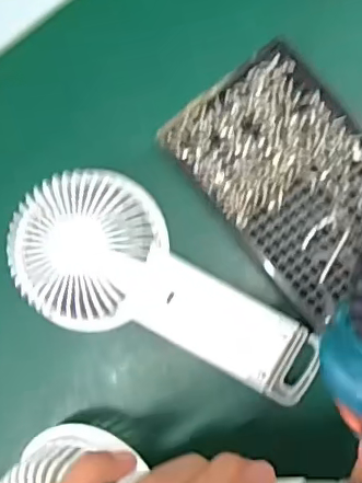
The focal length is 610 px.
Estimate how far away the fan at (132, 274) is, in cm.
32.4
